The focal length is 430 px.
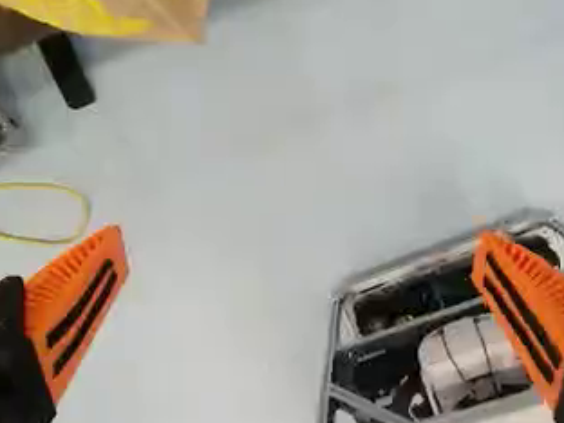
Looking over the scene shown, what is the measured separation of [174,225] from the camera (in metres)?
1.256

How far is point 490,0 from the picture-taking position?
0.921m

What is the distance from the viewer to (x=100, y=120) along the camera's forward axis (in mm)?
1195

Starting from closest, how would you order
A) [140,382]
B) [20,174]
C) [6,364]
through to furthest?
[6,364] → [20,174] → [140,382]

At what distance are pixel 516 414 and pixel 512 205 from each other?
2.030 ft

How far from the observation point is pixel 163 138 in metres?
1.178

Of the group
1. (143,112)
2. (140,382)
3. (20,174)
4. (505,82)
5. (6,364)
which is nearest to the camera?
(6,364)

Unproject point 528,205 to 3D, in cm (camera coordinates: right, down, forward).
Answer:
(61.2, -1.7, 105.2)

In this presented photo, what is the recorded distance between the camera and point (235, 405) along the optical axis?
1.397 m

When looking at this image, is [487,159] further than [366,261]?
No

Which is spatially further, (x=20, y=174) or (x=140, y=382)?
(x=140, y=382)

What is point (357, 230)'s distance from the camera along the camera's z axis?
3.814 feet

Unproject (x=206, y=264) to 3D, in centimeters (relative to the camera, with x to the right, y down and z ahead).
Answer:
(-21.1, 14.5, 127.7)

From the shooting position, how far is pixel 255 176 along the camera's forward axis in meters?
1.167

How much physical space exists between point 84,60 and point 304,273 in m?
0.840

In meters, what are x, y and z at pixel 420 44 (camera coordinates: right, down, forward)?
(0.335, -0.403, 0.982)

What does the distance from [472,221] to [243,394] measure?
2.745 ft

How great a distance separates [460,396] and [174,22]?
2.278 ft

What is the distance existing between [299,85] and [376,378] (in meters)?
0.676

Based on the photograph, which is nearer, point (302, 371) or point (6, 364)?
point (6, 364)

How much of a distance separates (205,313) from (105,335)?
0.336 metres

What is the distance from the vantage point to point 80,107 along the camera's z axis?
117.1 cm

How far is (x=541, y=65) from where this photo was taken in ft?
3.109
